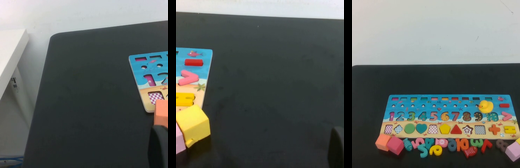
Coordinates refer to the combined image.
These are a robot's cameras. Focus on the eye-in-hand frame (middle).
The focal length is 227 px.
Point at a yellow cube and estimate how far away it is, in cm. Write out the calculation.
Location: (192, 124)
Opposite edges: (187, 108), (200, 139)
Size in the image = √((200 − 187)² + (139 − 108)²) = 34 px
Physical size ≈ 4.5 cm
Depth = focal length × physical size / size in the image = 227 × 4.5 / 34 = 30.0 cm
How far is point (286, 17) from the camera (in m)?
0.59
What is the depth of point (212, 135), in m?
0.31
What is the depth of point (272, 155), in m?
0.30
